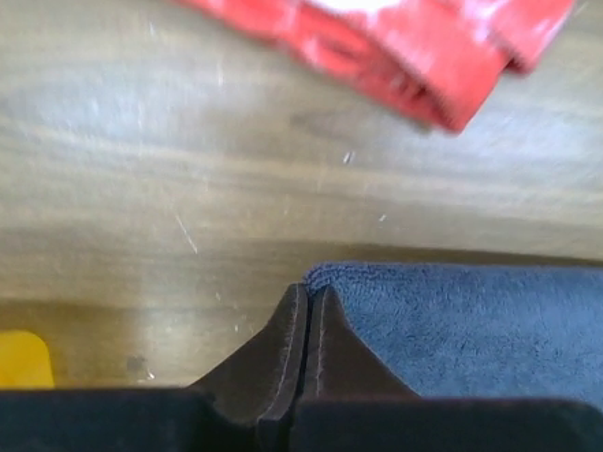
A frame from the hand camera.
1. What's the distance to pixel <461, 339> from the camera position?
0.194 m
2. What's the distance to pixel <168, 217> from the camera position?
0.186 m
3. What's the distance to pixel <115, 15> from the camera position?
0.175 m
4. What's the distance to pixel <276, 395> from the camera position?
0.076 m
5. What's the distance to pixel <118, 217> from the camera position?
0.185 m
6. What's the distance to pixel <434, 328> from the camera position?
0.192 m
